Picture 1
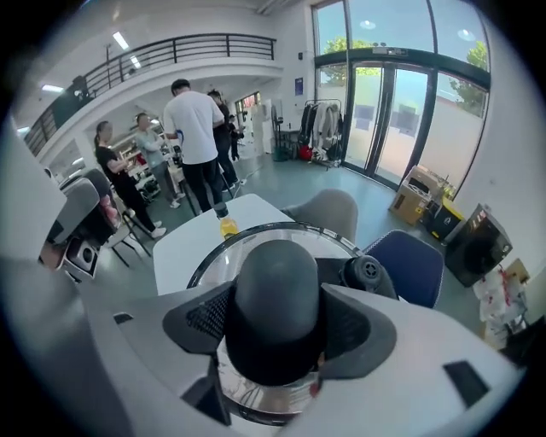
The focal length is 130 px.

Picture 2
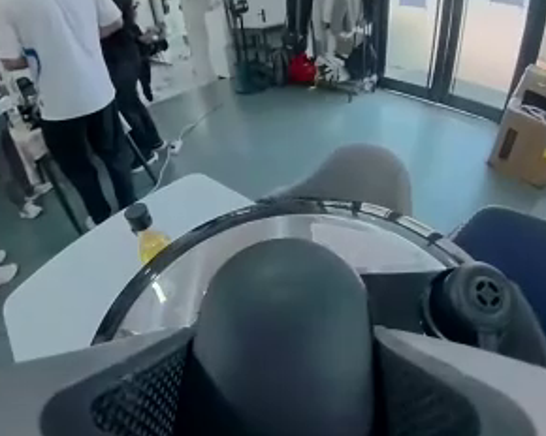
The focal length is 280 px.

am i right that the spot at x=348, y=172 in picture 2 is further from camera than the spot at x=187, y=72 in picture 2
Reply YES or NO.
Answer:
NO.
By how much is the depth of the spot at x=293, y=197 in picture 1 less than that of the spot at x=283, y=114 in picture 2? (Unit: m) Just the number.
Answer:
0.97
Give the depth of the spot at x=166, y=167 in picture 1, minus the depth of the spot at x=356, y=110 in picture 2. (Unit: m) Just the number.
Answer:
-1.27
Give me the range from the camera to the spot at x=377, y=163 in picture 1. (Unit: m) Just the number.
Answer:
2.67
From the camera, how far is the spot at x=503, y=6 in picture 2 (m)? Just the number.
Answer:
2.07
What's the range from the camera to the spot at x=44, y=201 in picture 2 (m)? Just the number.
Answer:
2.61
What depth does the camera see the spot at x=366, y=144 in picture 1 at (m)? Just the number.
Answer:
2.69
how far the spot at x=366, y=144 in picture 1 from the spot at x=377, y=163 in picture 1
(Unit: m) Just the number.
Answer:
0.58
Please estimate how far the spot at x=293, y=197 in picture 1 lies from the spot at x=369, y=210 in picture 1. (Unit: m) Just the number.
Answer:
1.49
